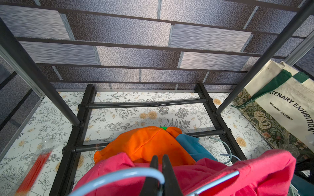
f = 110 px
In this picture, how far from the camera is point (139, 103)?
It's about 49.0 cm away.

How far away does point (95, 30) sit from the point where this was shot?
It's about 38.6 cm away.

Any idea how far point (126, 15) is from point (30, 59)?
About 28.0 cm.

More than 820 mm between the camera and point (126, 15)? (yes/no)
no

